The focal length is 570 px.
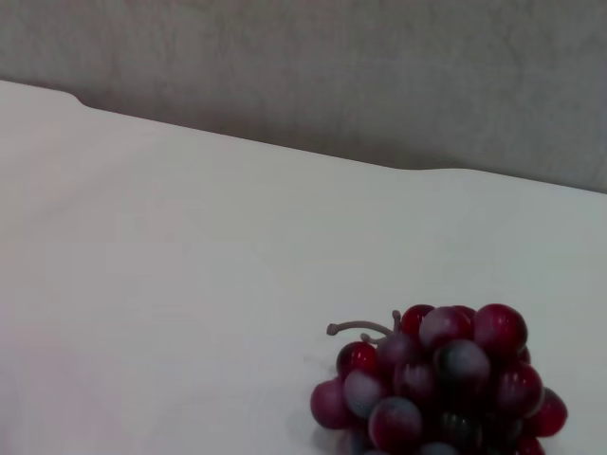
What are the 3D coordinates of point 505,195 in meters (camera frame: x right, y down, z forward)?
(0.146, -0.025, 0.429)

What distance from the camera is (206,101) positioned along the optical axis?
21.28 inches

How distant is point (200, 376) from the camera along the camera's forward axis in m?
0.271

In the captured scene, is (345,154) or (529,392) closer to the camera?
(529,392)

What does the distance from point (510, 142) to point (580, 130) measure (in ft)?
0.160

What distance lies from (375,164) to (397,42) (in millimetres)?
96

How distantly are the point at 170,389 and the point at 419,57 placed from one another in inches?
11.97

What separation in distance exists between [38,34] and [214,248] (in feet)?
1.231

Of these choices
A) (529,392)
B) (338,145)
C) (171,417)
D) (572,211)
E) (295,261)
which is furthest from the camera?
(338,145)

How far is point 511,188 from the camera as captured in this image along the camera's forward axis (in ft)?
1.437

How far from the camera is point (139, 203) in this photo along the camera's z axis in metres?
0.412

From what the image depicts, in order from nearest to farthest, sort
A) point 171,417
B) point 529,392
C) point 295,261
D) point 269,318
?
1. point 529,392
2. point 171,417
3. point 269,318
4. point 295,261

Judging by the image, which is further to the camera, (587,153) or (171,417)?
(587,153)

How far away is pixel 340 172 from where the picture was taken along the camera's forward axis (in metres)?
0.461

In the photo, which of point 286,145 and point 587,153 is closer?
point 587,153

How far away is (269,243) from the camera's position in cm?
37.0

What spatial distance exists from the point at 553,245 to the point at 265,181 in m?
0.210

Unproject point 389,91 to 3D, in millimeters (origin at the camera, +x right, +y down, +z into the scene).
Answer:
(64, -110, 460)

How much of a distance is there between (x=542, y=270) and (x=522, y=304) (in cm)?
4.0

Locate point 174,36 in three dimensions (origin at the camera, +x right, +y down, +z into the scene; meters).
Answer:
(-0.120, -0.171, 0.515)

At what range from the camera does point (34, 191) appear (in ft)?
1.389

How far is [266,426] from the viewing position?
24.8 centimetres

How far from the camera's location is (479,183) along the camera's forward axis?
445 millimetres
